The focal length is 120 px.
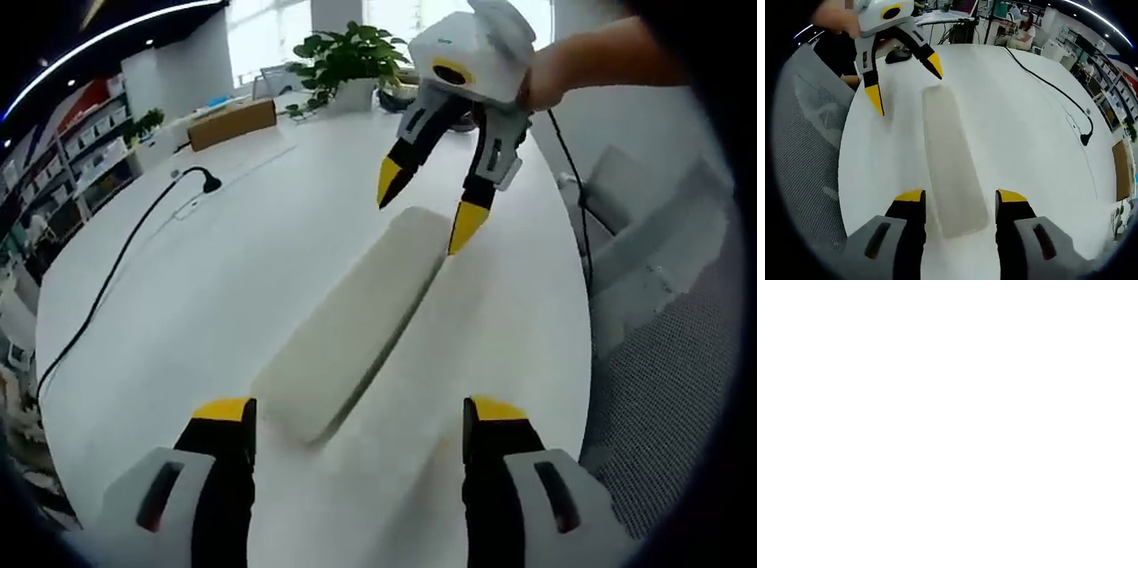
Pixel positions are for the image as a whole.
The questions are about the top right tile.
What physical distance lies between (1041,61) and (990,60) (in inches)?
15.08

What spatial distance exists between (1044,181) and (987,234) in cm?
13.1

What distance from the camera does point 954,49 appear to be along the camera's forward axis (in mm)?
384

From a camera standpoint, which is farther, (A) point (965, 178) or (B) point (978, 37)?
(B) point (978, 37)

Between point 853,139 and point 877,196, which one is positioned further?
point 853,139

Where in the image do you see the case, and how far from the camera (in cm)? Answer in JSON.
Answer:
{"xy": [950, 165], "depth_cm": 17.8}

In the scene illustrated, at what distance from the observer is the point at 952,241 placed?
12.2 centimetres

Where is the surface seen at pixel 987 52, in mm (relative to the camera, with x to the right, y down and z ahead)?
(118, -333, 396)

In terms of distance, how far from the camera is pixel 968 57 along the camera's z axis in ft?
1.147

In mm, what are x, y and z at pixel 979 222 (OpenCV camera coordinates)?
(31, 118, 138)

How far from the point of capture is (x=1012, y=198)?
8.0cm

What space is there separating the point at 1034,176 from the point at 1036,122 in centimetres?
12.4

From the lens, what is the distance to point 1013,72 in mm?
329

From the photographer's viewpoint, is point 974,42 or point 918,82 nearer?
point 918,82

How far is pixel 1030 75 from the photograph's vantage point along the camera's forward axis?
33.8 centimetres

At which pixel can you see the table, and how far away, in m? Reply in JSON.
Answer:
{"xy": [1027, 134], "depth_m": 0.215}

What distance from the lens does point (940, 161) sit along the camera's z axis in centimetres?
18.0

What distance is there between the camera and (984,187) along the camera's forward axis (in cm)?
16.4

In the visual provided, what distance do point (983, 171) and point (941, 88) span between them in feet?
0.640
